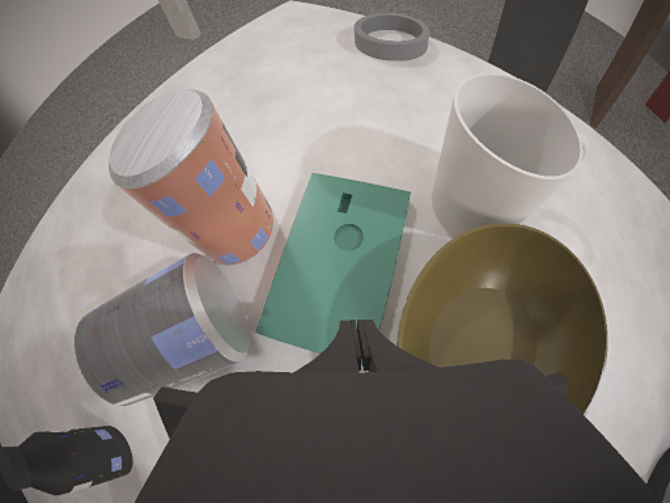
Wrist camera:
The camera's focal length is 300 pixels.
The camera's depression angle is 69 deg.
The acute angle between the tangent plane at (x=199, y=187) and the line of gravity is 0 deg.
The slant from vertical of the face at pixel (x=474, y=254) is 27 deg.
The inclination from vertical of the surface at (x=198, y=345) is 47 deg.
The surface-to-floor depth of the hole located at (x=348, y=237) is 0.4 cm.
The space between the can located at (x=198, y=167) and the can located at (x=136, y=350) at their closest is 0.5 cm.
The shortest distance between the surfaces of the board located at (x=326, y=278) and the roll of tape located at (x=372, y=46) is 18.8 cm.
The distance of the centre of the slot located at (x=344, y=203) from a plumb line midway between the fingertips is 9.6 cm.
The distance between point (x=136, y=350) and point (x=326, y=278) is 12.9 cm.
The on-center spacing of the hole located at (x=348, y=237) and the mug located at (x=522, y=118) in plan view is 10.8 cm.
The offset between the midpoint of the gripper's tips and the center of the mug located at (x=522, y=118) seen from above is 14.0 cm.
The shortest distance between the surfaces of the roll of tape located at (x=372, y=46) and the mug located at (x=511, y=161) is 16.2 cm.
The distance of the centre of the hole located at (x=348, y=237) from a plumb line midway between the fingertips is 6.9 cm.
